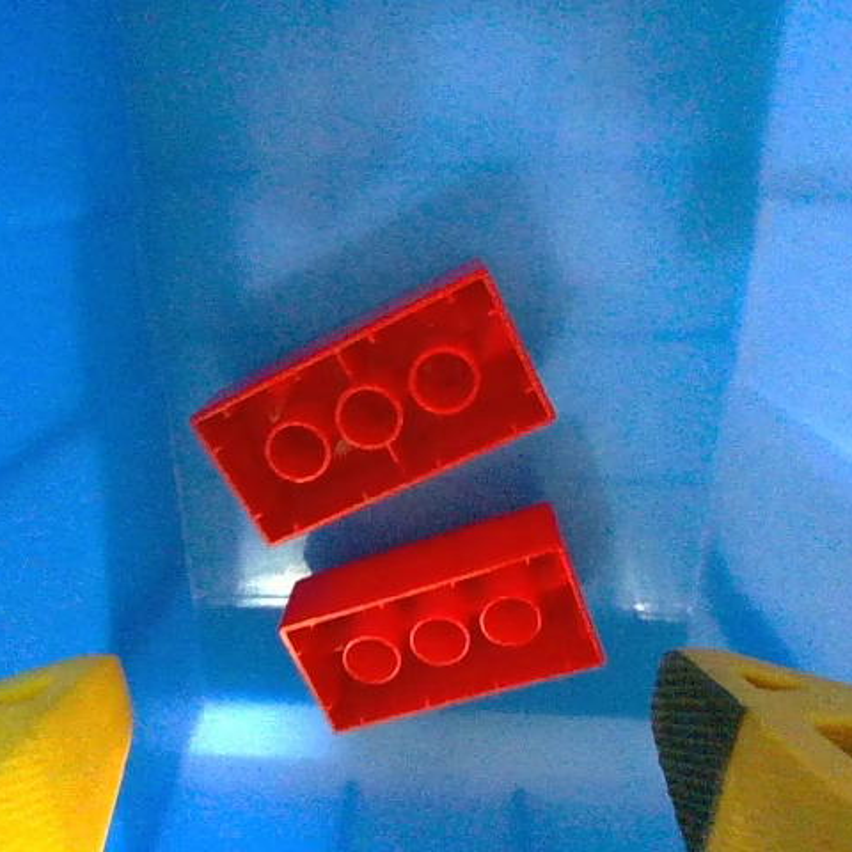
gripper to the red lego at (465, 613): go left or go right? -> right
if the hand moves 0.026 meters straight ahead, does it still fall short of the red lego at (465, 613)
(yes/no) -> Yes.
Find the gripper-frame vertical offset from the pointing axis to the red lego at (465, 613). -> 0.030 meters down.
